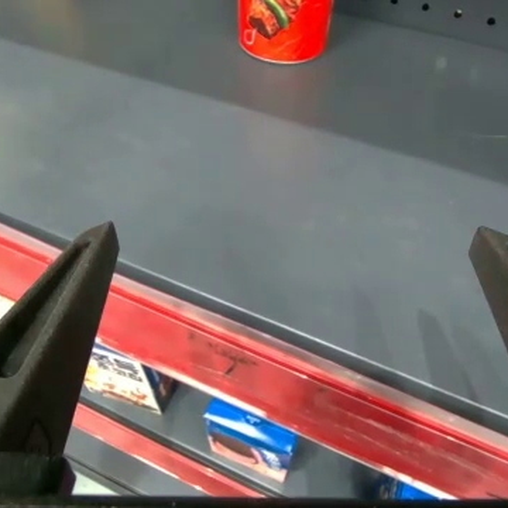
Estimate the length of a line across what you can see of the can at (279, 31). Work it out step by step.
Actual size ≈ 6.7 cm
Endpoints: (239, 31), (328, 31)
Size in pixels = 328 − 239 = 89 px
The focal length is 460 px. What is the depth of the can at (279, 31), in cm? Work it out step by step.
Depth = focal length × actual size / size in pixels = 460 × 6.7 / 89 = 34.6 cm
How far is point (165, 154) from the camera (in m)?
0.282
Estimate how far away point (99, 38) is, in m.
0.355
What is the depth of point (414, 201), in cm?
26.4
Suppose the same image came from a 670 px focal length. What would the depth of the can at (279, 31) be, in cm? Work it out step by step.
Depth = focal length × actual size / size in pixels = 670 × 6.7 / 89 = 50.4 cm
